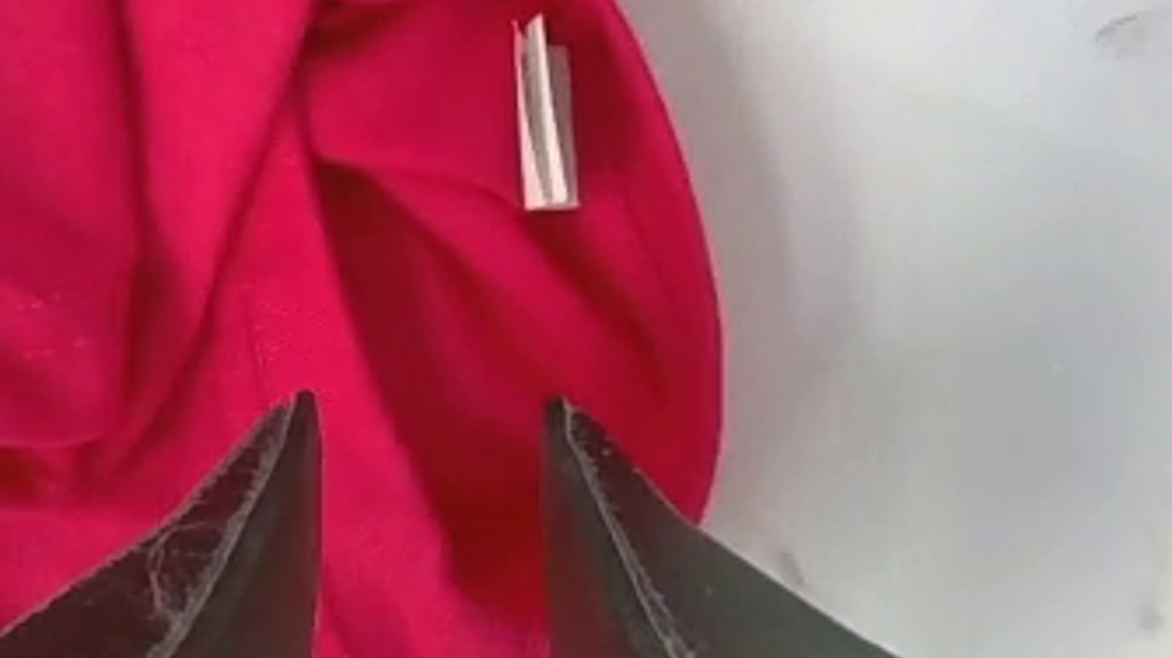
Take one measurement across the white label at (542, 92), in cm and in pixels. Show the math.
Real span ≈ 2.8 cm
Opposite edges: (537, 19), (551, 211)
Span in pixels = √((551 − 537)² + (211 − 19)²) = 193 px
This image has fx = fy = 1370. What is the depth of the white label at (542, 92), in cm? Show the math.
Distance = focal length × real span / span in pixels = 1370 × 2.8 / 193 = 19.9 cm
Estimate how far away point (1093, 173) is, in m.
0.194
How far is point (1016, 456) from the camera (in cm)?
19.5
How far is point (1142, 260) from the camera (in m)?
0.192
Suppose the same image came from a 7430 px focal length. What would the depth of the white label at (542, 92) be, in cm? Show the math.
Distance = focal length × real span / span in pixels = 7430 × 2.8 / 193 = 107.8 cm
